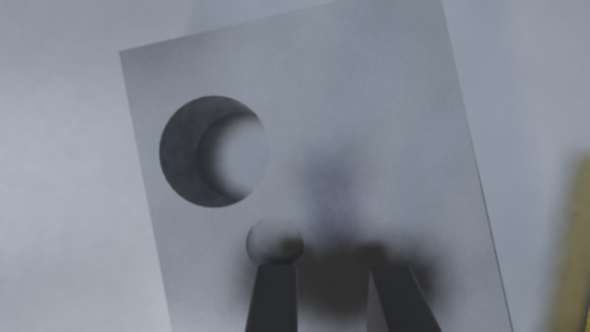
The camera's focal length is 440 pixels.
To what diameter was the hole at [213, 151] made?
3.8 cm
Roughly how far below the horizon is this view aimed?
86 degrees
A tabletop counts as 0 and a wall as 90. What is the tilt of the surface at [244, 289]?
0 degrees
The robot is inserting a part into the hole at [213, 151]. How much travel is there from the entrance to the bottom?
4.2 cm
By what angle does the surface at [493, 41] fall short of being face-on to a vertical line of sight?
0 degrees
